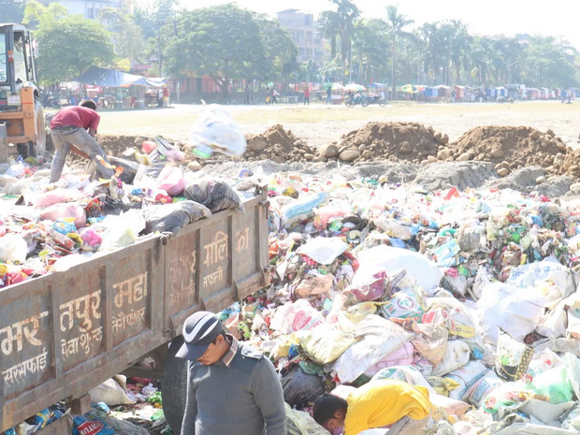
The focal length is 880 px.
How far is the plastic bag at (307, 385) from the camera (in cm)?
500.4
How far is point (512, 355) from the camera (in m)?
5.480
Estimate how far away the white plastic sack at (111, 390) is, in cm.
477.3
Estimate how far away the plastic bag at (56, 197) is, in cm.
485.2
